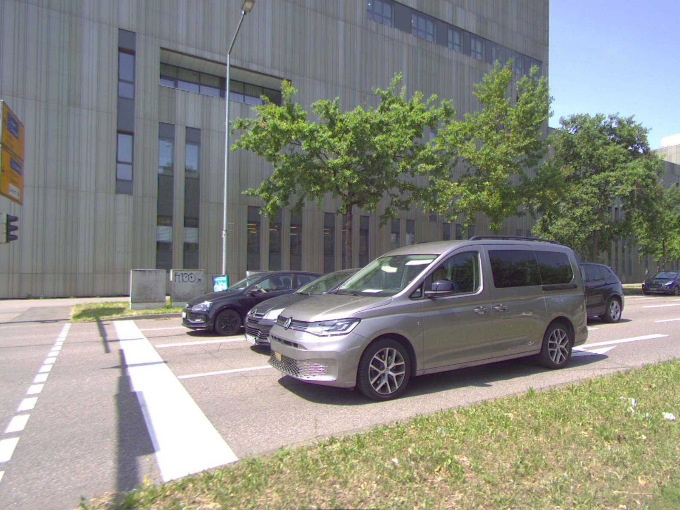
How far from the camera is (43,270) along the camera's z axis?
19.0 meters

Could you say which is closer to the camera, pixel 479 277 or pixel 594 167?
pixel 479 277

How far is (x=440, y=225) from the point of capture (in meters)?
31.0

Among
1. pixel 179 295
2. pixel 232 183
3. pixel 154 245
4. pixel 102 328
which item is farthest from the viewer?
pixel 232 183

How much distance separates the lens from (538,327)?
19.0ft

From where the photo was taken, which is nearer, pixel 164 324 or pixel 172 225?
pixel 164 324

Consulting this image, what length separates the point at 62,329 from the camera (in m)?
10.4

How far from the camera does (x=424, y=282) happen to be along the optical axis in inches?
187

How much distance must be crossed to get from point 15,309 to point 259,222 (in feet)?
39.7

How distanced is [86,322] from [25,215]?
33.8 ft

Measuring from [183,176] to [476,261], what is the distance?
19.9m

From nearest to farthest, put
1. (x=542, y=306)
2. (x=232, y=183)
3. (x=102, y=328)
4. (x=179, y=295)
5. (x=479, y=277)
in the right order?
1. (x=479, y=277)
2. (x=542, y=306)
3. (x=102, y=328)
4. (x=179, y=295)
5. (x=232, y=183)

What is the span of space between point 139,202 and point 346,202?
10462mm

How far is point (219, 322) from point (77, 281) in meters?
13.9

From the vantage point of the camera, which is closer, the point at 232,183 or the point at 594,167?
the point at 232,183

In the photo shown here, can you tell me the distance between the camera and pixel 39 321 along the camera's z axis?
12062 mm

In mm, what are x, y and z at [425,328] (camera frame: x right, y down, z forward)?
(947, 776, 4608)

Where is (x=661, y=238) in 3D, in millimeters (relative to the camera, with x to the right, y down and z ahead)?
(30541, -1480, 39489)

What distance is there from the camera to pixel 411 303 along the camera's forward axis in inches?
185

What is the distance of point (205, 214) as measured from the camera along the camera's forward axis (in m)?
22.5

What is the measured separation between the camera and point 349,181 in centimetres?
1931

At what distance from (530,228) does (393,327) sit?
30636 mm

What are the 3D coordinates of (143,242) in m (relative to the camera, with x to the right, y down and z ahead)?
(-9.78, -0.62, 21.00)
